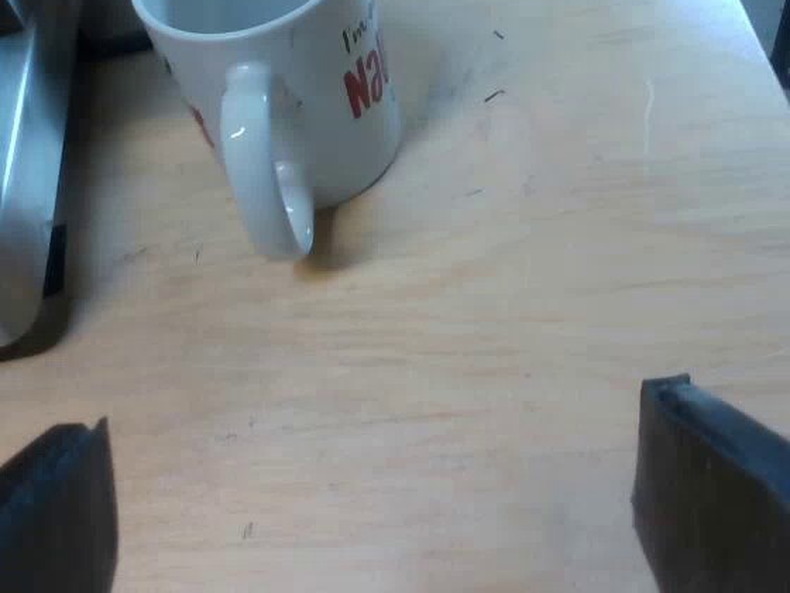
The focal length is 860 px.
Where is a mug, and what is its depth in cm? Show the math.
Pixel: (325, 113)
Opposite edges: (184, 97), (384, 55)
Apparent size = √((384 − 184)² + (97 − 55)²) = 204 px
True size ≈ 7.5 cm
Depth = focal length × true size ÷ apparent size = 860 × 7.5 ÷ 204 = 31.6 cm
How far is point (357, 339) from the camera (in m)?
0.313
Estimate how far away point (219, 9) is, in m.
0.343
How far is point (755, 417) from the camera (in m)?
0.268
